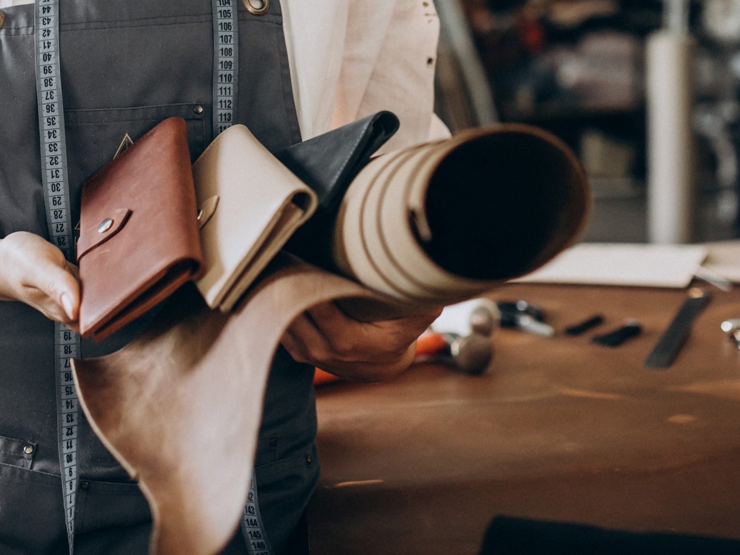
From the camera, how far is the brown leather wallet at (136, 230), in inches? About 34.8 in
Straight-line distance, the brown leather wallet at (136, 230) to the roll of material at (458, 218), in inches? About 7.7 in
